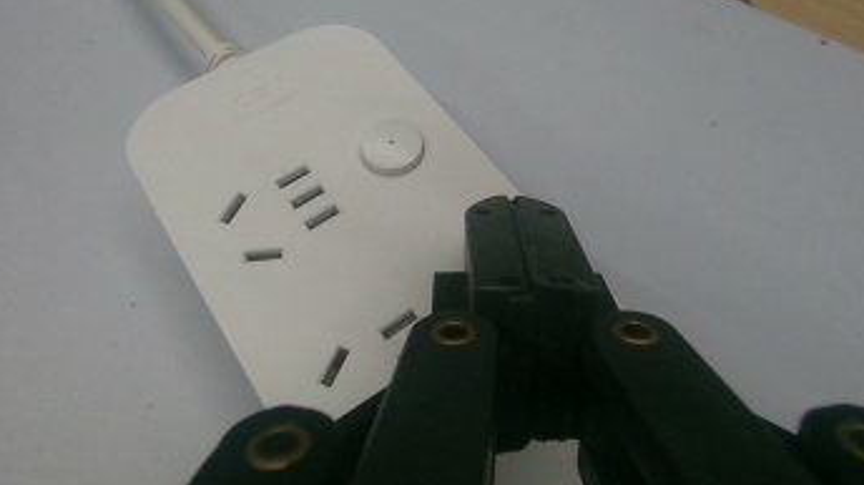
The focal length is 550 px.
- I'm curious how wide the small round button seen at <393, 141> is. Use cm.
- Around 1.4 centimetres.
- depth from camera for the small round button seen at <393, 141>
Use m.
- Around 0.123 metres.
